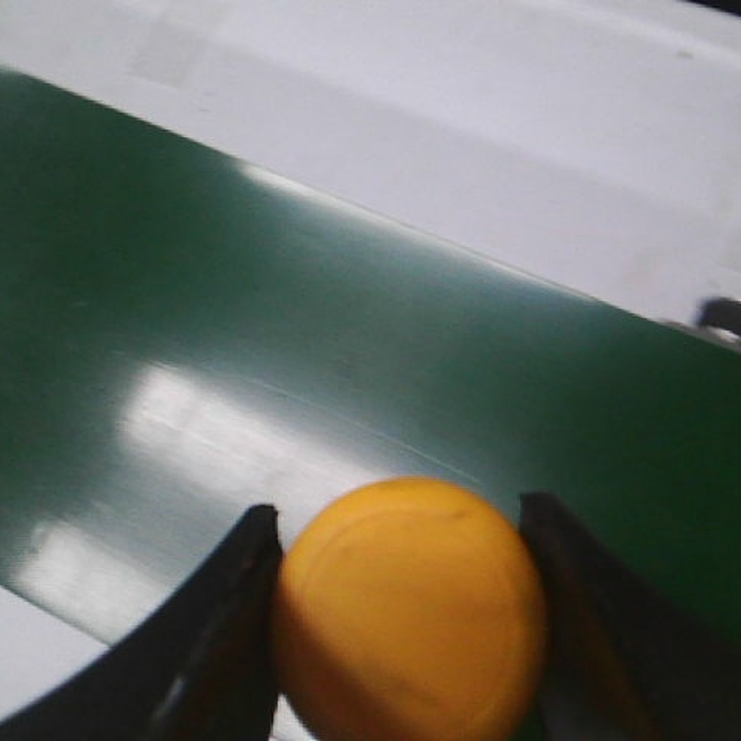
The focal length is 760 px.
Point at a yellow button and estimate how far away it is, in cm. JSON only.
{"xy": [411, 616], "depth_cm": 9.2}
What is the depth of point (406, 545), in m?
0.10
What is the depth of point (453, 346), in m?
0.23
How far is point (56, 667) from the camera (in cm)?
28.4
